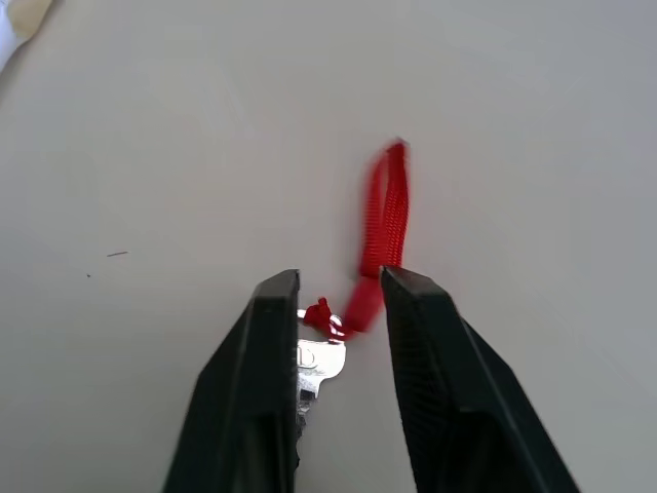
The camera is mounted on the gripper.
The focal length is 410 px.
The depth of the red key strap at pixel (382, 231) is 120 mm.
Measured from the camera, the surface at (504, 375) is 64 mm away.
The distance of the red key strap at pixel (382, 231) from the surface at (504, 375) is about 62 mm.
